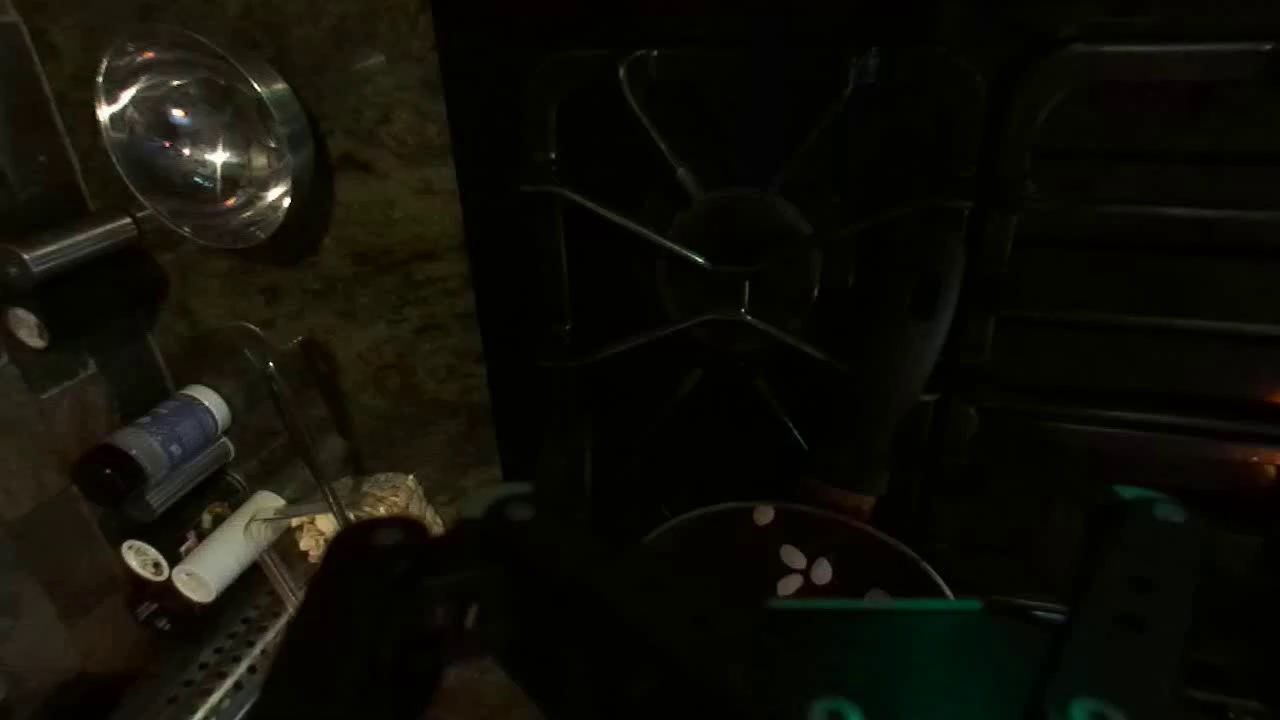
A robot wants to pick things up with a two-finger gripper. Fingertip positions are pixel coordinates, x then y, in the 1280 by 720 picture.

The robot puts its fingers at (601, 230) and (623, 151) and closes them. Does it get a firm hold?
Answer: Yes

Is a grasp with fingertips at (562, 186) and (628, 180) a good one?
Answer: No

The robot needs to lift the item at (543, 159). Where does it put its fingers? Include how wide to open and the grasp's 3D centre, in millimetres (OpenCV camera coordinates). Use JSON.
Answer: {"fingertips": [[571, 209], [611, 148]], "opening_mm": 43, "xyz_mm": [-30, -100, 400]}

